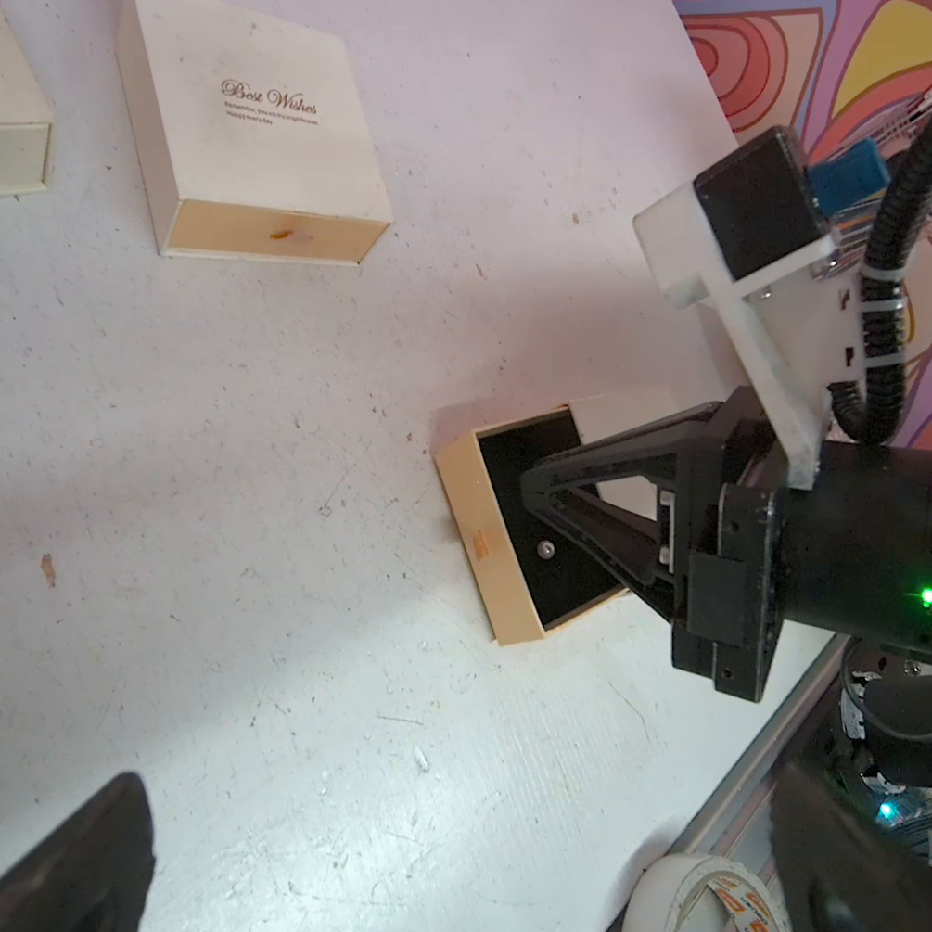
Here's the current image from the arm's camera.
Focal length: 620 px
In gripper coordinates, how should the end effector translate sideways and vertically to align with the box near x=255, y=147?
left by 7.8 cm, up by 7.9 cm
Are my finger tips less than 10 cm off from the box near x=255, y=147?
no
